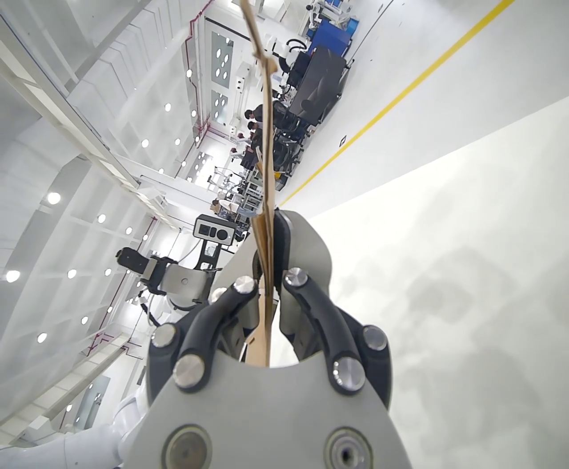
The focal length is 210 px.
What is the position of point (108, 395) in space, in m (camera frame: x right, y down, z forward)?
(-4.536, 4.616, 5.169)

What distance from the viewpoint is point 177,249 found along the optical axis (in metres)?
7.491

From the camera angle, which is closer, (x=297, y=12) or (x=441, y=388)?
(x=441, y=388)

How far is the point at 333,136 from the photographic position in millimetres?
2979

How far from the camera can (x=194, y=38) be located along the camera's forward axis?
18.125ft

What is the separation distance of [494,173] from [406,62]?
7.817 feet

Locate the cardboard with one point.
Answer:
[266,133]

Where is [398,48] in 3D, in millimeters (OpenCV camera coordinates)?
(1328, -1932, 2138)

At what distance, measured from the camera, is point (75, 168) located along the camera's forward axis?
441.1cm

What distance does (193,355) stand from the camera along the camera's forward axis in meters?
0.058

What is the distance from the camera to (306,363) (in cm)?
6.1

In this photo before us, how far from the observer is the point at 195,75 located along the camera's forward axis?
6.527 m

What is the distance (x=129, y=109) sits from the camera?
14.810 feet

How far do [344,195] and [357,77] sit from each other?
2336 mm

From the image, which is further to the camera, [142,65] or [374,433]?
[142,65]

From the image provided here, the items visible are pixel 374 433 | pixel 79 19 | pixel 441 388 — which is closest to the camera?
pixel 374 433

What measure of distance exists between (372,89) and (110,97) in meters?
4.900

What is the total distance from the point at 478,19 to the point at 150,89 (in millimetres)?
6364
